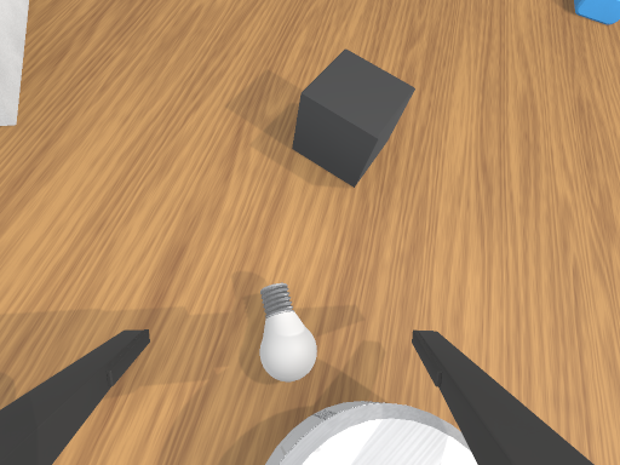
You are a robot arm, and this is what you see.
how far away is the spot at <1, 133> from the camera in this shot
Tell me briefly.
The camera is 0.162 m from the spot at <1, 133>.

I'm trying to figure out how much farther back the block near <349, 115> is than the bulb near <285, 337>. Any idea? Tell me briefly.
Around 0.025 m deeper.

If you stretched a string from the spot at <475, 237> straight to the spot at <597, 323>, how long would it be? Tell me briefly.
My estimate is 0.071 m.

